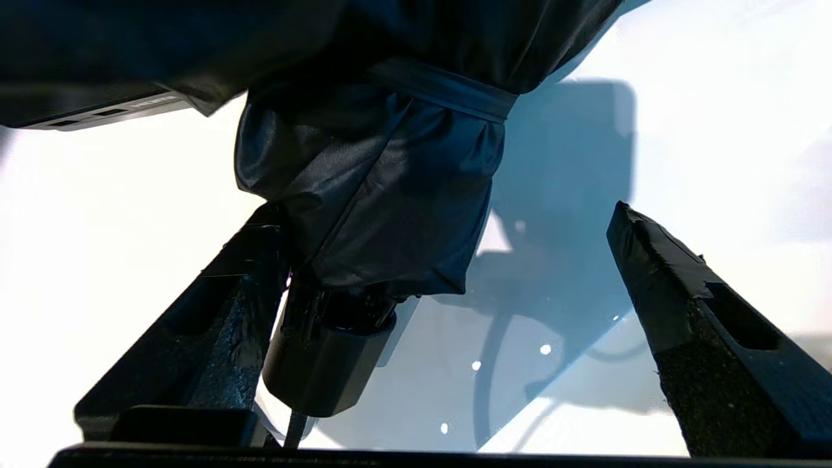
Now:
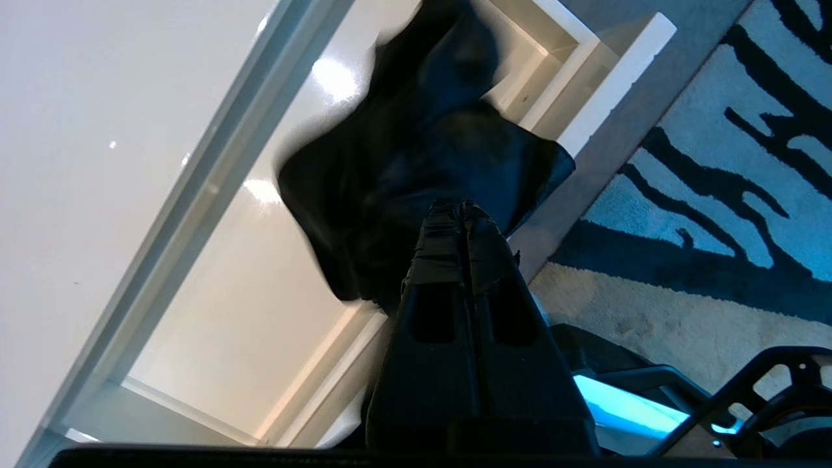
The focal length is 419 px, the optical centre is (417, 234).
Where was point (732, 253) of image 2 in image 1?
out of view
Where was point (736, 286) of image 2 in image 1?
out of view
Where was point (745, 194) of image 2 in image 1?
out of view
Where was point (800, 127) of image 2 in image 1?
out of view
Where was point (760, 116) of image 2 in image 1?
out of view
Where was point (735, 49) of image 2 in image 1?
out of view
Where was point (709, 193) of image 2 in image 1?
out of view
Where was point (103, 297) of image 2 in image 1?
out of view
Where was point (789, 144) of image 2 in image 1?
out of view
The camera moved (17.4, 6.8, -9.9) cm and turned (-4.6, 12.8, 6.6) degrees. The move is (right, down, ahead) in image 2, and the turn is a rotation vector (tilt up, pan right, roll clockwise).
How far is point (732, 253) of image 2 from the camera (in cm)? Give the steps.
Same point in image 1: out of view, so can't triangulate
Depth ≈ 75.5 cm
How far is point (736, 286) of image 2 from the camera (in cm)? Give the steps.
Same point in image 1: out of view, so can't triangulate
Depth ≈ 77.7 cm
